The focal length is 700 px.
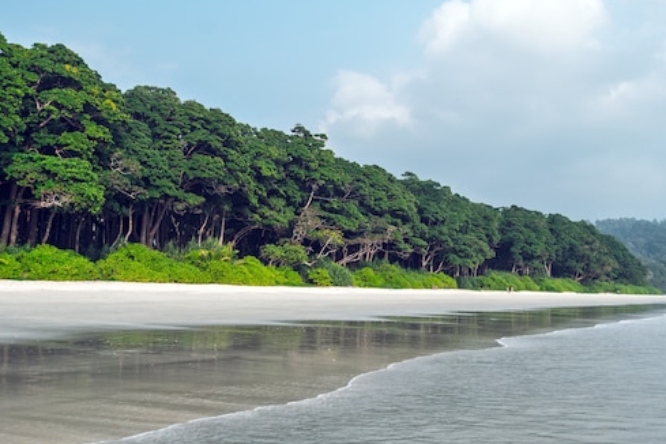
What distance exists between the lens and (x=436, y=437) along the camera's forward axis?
658 cm

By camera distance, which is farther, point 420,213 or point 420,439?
point 420,213

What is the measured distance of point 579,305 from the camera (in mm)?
53610

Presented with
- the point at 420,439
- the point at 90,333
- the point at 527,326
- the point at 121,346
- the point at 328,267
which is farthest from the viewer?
the point at 328,267

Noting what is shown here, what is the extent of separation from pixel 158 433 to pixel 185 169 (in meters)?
35.8

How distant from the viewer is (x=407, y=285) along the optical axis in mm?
57787

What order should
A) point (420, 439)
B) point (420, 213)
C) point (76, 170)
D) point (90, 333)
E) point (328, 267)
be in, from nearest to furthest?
point (420, 439) < point (90, 333) < point (76, 170) < point (328, 267) < point (420, 213)

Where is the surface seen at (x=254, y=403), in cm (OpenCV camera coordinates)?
(-90, 207, 815)

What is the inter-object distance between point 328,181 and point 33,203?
2623cm

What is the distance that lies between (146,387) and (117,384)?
374 mm

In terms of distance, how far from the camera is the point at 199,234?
46.3 metres

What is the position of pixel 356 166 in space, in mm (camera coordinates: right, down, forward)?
(2086, -4945, 62876)

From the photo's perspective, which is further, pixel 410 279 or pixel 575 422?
pixel 410 279

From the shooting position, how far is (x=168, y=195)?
136 feet

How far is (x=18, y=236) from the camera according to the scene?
131 ft

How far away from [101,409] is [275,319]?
15.6 metres

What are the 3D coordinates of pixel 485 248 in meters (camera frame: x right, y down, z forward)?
(16.11, 2.81, 73.72)

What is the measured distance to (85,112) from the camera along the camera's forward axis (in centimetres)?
3519

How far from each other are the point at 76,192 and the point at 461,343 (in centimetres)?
2103

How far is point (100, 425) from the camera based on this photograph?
667 centimetres

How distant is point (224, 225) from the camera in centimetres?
4946

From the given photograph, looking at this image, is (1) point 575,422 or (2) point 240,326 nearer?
(1) point 575,422

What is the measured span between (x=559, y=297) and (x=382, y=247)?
20.1 metres
